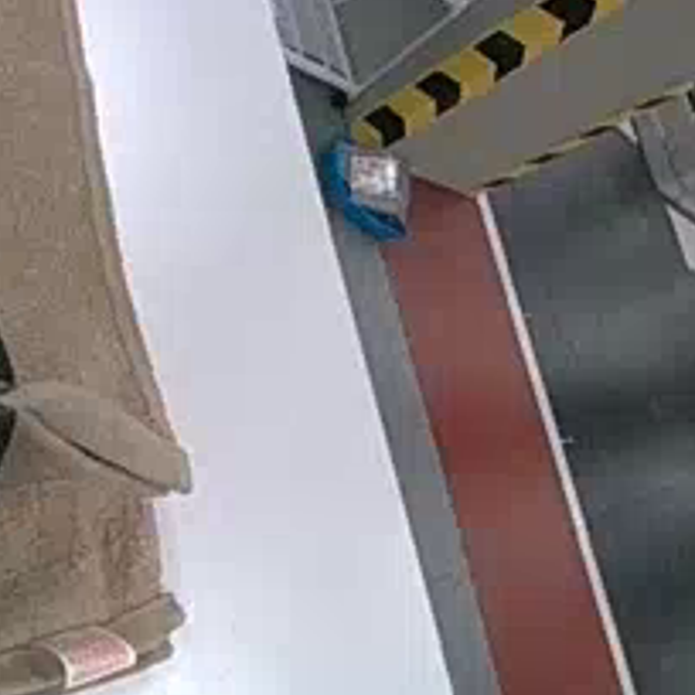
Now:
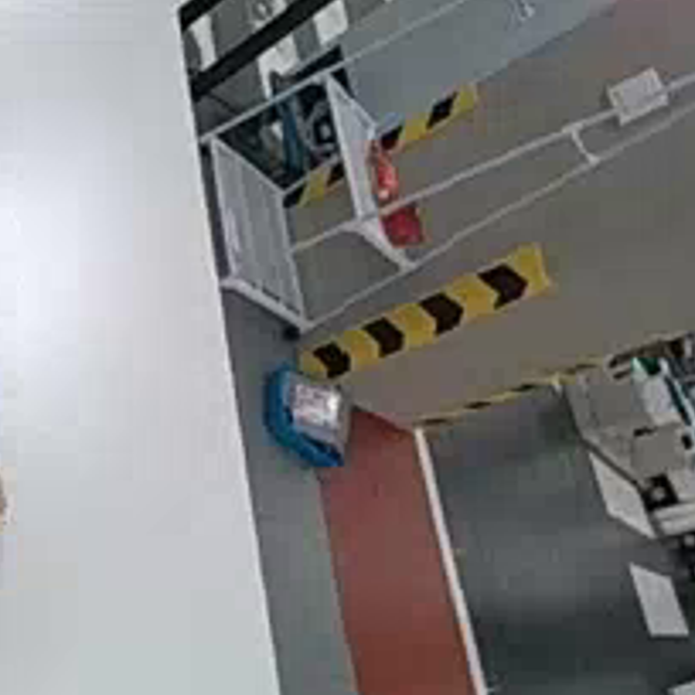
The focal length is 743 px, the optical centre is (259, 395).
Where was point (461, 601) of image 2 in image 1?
[535, 367]
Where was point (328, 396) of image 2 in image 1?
[385, 164]
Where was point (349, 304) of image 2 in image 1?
[399, 59]
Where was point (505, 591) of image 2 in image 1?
[579, 353]
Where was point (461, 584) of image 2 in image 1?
[534, 350]
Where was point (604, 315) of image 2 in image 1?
[686, 33]
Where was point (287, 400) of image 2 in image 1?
[344, 173]
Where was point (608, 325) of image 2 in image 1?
[693, 45]
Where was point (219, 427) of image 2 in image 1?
[284, 131]
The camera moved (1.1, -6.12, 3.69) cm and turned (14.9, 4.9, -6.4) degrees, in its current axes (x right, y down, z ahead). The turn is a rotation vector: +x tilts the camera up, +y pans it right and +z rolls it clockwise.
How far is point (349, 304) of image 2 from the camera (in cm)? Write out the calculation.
Same point in image 1: (399, 59)
Lens distortion: small
Without the rotation = (399, 59) rotated by (-14.9, -4.9, 6.4) degrees = (349, 286)
Parallax in y = 286 − 304 = -18 px
Pixels from centre = 286 − 395 = -109 px
Depth = (focal length × move down − pixels from centre × move ahead) / parallax = (743 × (-6.12) − (-109) × 3.69) / (-18) = (-4547.16 − (-402.21)) / (-18) = -4144.95 / (-18) = 230.3 cm
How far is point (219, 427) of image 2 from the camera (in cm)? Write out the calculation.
Same point in image 1: (284, 131)
Lens distortion: small
Without the rotation = (284, 131) rotated by (-14.9, -4.9, 6.4) degrees = (238, 335)
Parallax in y = 335 − 427 = -92 px
Pixels from centre = 335 − 395 = -60 px
Depth = (focal length × move down − pixels from centre × move ahead) / parallax = (743 × (-6.12) − (-60) × 3.69) / (-92) = (-4547.16 − (-221.4)) / (-92) = -4325.76 / (-92) = 47.0 cm
